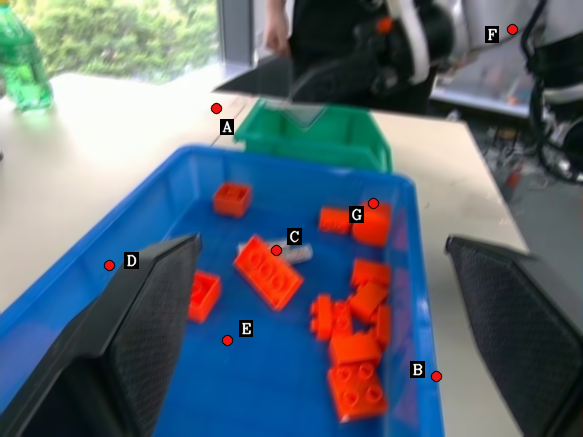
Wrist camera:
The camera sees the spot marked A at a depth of 620 millimetres.
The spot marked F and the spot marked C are 252 millimetres apart.
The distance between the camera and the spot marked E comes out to 249 millimetres.
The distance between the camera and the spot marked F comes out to 274 millimetres.
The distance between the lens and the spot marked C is 304 millimetres.
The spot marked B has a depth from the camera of 179 millimetres.
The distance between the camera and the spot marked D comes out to 256 millimetres.
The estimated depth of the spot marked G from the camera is 345 millimetres.
